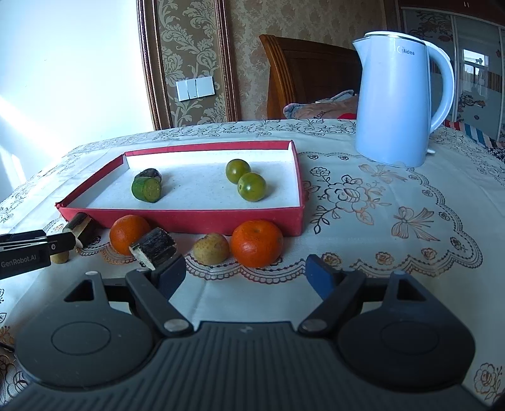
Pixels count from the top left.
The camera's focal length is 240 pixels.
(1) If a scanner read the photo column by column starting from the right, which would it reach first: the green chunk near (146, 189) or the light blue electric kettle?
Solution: the light blue electric kettle
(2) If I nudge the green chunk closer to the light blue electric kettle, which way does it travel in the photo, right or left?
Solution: right
